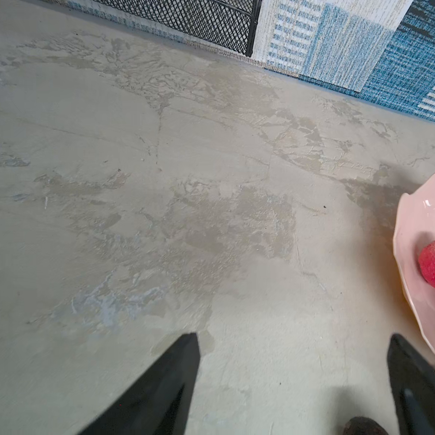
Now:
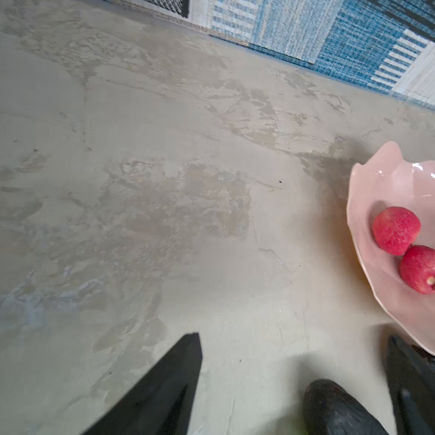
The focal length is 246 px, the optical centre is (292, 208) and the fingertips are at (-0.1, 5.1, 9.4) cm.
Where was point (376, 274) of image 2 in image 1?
[422, 310]
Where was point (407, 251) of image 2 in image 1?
out of view
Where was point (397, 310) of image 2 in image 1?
out of view
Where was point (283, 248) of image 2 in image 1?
[325, 274]
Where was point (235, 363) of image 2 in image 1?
[275, 385]
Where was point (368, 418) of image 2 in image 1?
out of view
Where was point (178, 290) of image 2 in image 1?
[226, 305]
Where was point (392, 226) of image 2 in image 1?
out of view
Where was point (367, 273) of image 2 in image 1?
[415, 308]
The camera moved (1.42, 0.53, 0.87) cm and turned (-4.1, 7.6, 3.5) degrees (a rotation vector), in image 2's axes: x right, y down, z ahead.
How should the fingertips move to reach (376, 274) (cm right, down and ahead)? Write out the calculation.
Match in image 1: (422, 310)
Lens distortion: small
Without the rotation = (422, 310) rotated by (4.1, -7.6, -3.5) degrees = (385, 278)
Shift in x = 385 - 376 = 9 px, too small to triangulate
Depth: about 29.6 cm
Right of the camera: about 10.1 cm
Down from the camera: about 7.4 cm
From the fingertips = (right, down, depth) - fingertips = (10.1, 7.4, 29.6) - (-0.1, 5.1, 9.4) = (10.2, 2.3, 20.2) cm
Between the fingers? no
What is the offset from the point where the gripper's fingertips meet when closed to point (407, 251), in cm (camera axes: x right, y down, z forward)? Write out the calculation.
Match in image 1: out of view, so can't triangulate
Depth: about 31.5 cm
Right of the camera: about 14.9 cm
Down from the camera: about 5.2 cm
From the fingertips = (right, down, depth) - fingertips = (14.9, 5.2, 31.5) - (-0.1, 5.1, 9.4) = (15.0, 0.1, 22.1) cm
Between the fingers? no
